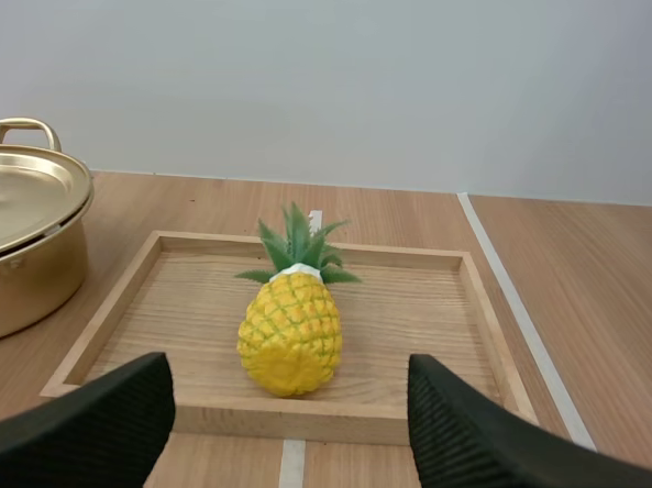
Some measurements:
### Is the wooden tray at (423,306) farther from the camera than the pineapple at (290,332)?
Yes

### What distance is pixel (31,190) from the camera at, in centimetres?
30.3cm

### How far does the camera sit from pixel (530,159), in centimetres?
46.7cm

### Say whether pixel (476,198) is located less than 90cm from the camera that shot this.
Yes

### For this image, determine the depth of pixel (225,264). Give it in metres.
0.346m

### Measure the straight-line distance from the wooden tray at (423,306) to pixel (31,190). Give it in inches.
11.5in

